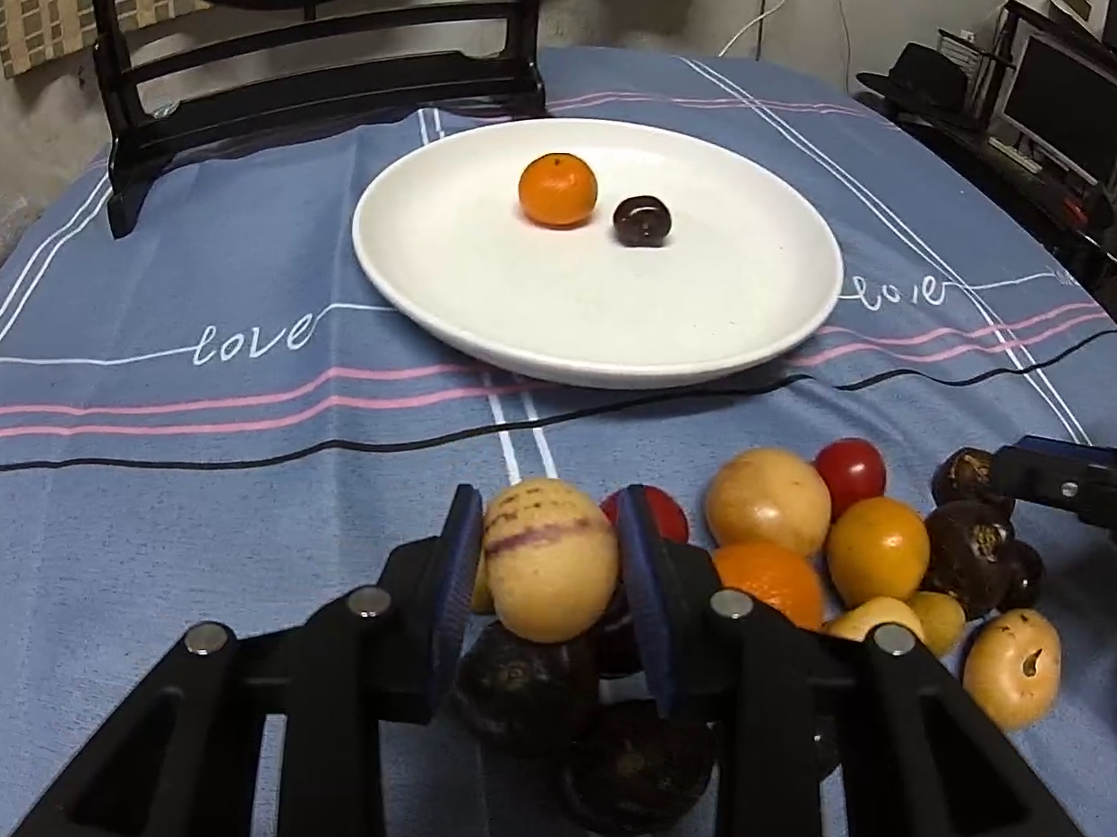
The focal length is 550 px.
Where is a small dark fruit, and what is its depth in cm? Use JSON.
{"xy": [642, 221], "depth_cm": 28.6}
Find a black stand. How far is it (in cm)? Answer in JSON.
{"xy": [323, 83], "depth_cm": 37.6}
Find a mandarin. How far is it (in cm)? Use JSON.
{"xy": [557, 190], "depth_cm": 29.1}
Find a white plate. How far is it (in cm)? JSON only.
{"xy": [548, 302], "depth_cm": 25.9}
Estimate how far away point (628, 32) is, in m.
0.997
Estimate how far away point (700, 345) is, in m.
0.240
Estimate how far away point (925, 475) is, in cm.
19.3
